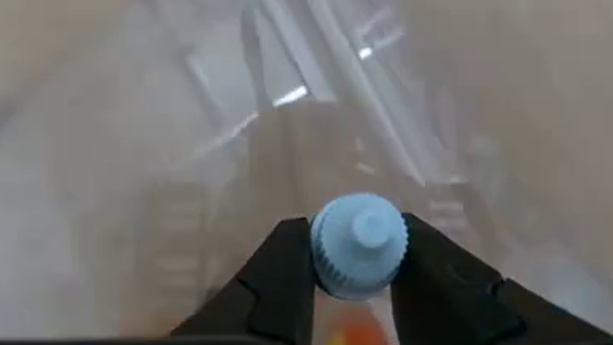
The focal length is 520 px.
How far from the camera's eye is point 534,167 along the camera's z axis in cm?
14.8

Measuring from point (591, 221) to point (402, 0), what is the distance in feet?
0.273

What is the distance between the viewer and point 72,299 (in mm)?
148

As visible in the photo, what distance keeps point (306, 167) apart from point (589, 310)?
3.57 inches

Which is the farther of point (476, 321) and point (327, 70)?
point (327, 70)

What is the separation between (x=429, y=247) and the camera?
88 mm

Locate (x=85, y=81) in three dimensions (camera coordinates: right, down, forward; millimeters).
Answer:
(-64, -26, 146)

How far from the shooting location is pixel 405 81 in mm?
146

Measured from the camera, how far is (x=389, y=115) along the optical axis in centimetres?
14.6

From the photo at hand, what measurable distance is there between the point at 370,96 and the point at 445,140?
25mm

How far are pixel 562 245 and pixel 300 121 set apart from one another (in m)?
0.083

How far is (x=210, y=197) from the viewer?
5.78 inches

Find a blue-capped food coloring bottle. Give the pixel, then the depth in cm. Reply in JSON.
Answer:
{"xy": [357, 244], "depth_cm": 8.6}

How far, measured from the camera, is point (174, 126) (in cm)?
14.6

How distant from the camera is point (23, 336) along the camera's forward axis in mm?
149

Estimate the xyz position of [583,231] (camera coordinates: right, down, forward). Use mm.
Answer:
(79, 17, 149)

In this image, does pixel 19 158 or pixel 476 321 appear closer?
pixel 476 321

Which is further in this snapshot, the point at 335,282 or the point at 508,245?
the point at 508,245
